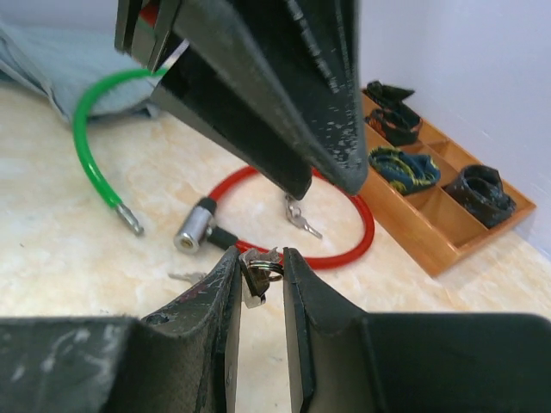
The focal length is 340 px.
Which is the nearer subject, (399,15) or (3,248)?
(3,248)

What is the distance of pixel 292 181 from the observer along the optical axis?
15.3 centimetres

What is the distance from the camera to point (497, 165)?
21.46 inches

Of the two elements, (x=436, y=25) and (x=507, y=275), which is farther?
(x=436, y=25)

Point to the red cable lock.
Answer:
(194, 229)

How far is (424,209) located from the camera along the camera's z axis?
473mm

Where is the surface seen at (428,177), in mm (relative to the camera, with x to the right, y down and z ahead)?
(205, -42, 450)

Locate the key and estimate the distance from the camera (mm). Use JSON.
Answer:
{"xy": [255, 277], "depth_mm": 136}

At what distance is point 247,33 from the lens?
0.298 ft

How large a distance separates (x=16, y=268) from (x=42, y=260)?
17 mm

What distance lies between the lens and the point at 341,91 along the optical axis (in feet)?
0.373

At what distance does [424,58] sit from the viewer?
59.7 centimetres

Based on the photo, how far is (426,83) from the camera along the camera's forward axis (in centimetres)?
60.4

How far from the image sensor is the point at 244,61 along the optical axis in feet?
0.282

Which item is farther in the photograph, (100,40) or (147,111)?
(100,40)

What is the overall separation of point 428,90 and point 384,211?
316 mm

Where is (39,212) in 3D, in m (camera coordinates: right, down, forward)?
(-0.207, 0.002, 0.293)

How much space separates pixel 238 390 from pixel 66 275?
159 millimetres

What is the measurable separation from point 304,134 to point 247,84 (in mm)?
24
